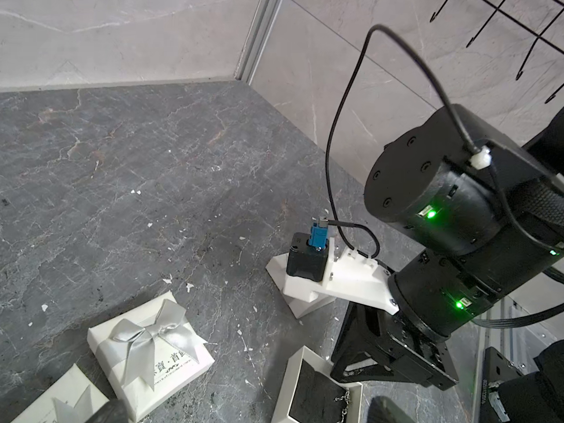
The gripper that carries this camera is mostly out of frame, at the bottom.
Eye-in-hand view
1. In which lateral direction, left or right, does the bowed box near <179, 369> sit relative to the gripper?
left
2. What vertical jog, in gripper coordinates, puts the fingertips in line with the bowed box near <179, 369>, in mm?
98 millimetres down
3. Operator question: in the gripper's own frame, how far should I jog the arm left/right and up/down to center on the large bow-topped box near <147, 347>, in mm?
78 millimetres to the left, 79 millimetres down
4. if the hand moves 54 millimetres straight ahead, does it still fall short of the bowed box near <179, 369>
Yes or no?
yes
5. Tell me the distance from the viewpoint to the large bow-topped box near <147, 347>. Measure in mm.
231 millimetres
